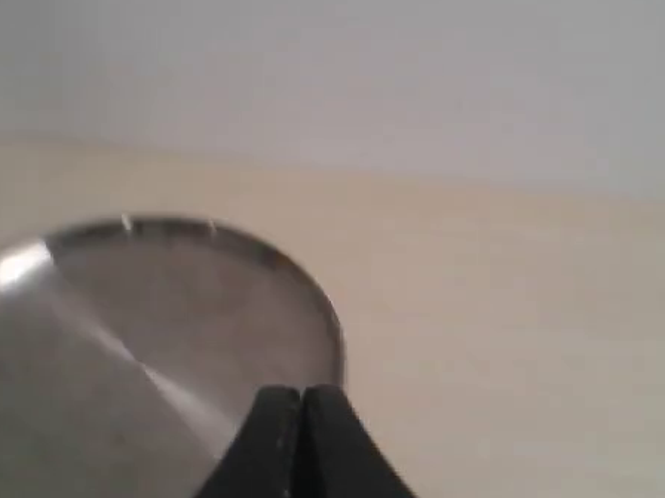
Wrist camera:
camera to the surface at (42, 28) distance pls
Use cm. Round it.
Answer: Approximately 52 cm
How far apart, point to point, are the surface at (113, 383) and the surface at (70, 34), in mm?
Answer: Approximately 257 mm
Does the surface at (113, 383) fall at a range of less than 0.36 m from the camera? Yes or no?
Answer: No
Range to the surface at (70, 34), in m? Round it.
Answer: Approximately 0.52 m
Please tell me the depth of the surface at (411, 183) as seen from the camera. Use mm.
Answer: Approximately 612 mm
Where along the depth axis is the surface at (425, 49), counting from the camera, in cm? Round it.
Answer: Approximately 52 cm
